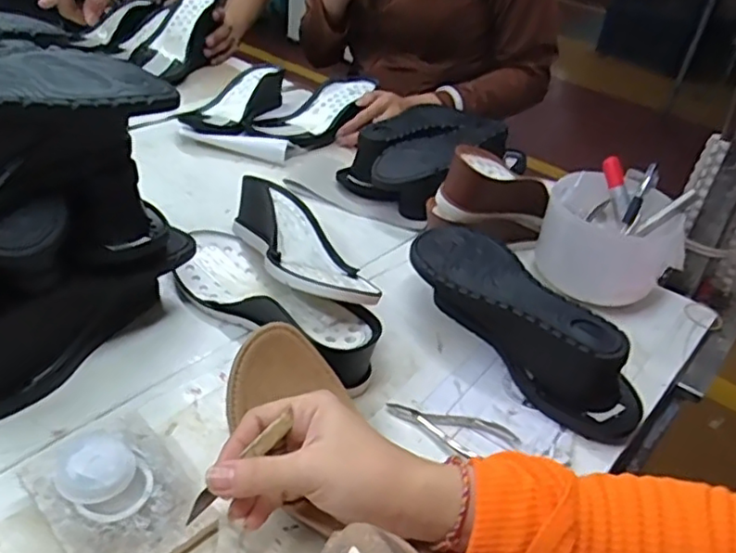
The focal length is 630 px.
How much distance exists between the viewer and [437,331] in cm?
57.3

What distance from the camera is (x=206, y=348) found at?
1.757 feet

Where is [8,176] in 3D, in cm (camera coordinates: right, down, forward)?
(-23.1, -6.4, 40.2)

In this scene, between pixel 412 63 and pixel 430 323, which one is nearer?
pixel 430 323

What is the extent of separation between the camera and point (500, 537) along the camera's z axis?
32.8 cm

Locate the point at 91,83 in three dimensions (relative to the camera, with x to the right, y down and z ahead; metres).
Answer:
(-0.184, -0.128, 0.415)

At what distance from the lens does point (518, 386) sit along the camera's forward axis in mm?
521

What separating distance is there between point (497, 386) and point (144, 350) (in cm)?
29.9

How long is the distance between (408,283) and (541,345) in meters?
0.165

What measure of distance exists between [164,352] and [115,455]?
14.4 cm

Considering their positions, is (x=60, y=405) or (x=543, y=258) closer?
(x=60, y=405)

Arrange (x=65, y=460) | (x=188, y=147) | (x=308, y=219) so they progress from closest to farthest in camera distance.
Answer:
(x=65, y=460) < (x=308, y=219) < (x=188, y=147)

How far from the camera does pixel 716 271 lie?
2.180 ft

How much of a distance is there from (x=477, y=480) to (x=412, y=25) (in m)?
0.830

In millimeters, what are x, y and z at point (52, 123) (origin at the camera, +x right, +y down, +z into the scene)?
(-204, -99, 405)

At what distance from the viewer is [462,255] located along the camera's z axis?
557 mm

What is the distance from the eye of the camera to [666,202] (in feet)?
2.050

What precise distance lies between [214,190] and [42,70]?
0.323 m

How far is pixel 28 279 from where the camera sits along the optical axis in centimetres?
44.5

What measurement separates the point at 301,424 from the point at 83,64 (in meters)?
0.292

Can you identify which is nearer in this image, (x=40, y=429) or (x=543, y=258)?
(x=40, y=429)

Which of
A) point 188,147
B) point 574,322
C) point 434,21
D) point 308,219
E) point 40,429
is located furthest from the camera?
point 434,21

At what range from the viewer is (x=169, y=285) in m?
0.573
